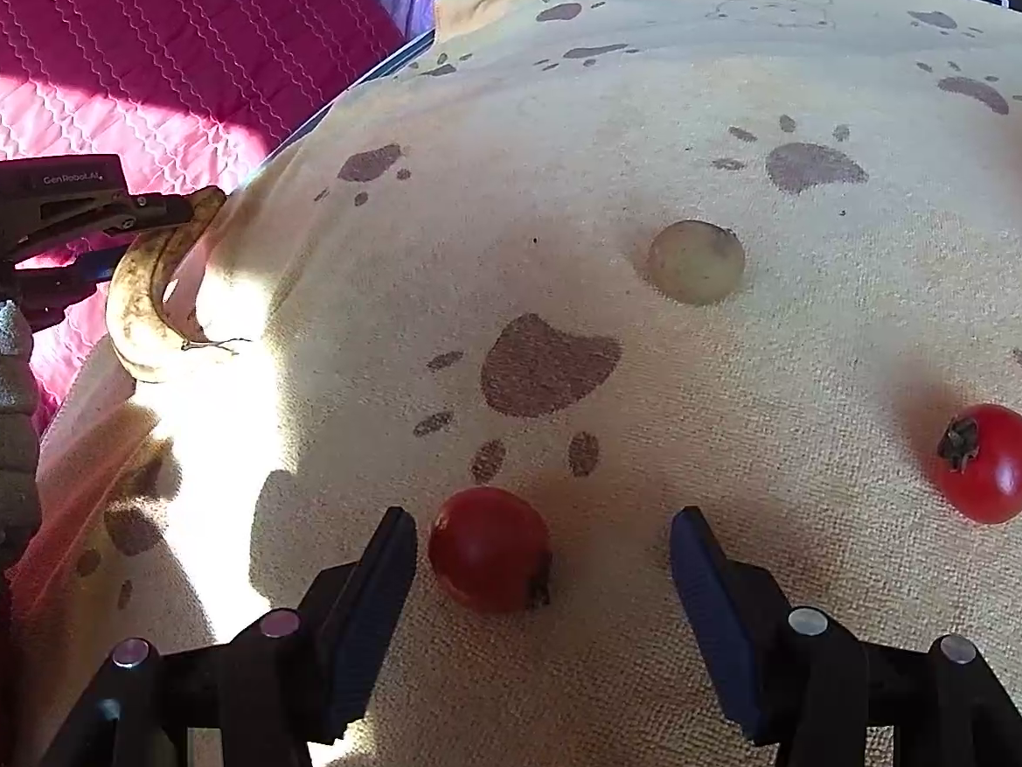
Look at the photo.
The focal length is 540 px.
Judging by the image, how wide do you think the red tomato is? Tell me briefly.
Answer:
Around 2.9 cm, I'd say.
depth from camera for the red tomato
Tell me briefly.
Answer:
Its depth is about 11.3 cm.
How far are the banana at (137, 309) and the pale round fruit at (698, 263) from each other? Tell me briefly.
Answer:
23.6 cm or so.
